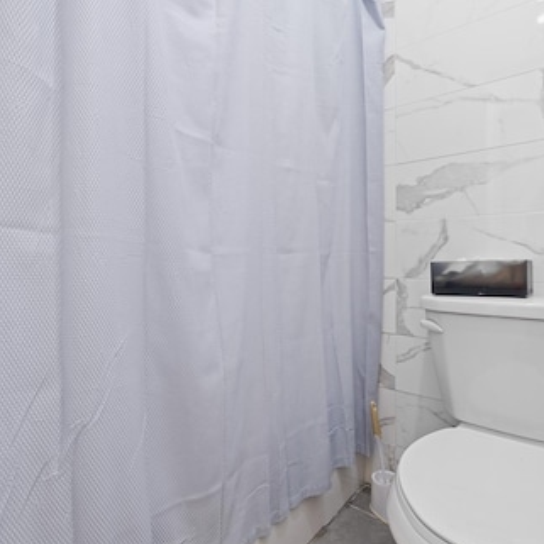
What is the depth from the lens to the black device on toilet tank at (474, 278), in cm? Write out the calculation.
Opposite edges: (430, 278), (531, 278)
True span across the line of sight ≈ 26.5 cm
Apparent span = 531 − 430 = 101 px
Focal length ≈ 400 px
Distance from the camera = focal length × true span ÷ apparent span = 400 × 26.5 ÷ 101 = 105.0 cm
